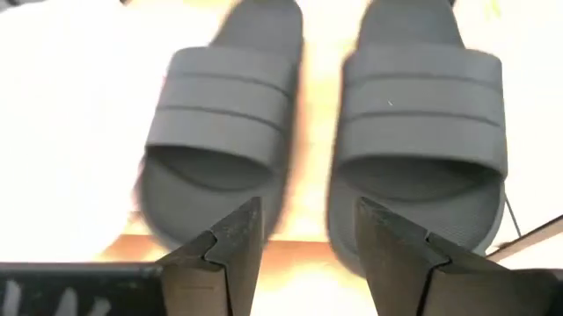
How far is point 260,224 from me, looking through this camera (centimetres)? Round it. ~10 cm
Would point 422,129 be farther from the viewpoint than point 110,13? No
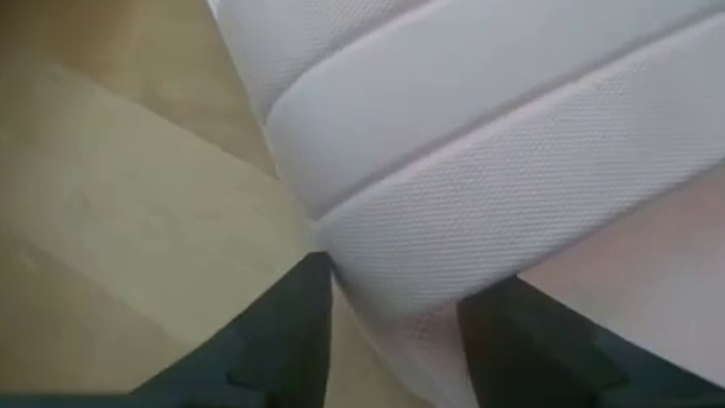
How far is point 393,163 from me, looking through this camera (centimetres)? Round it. ~9 cm
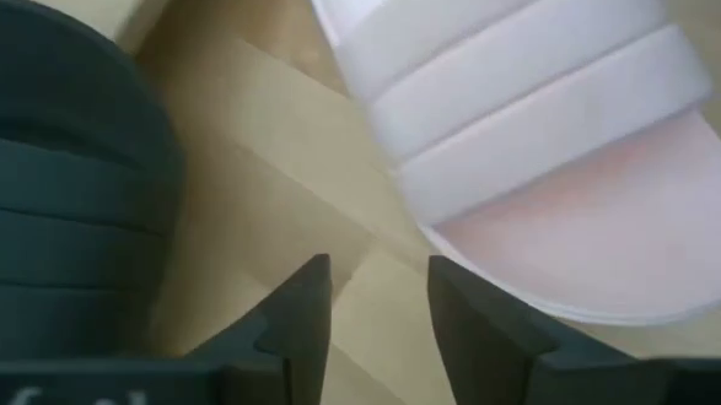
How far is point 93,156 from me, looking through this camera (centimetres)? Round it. ~15 cm
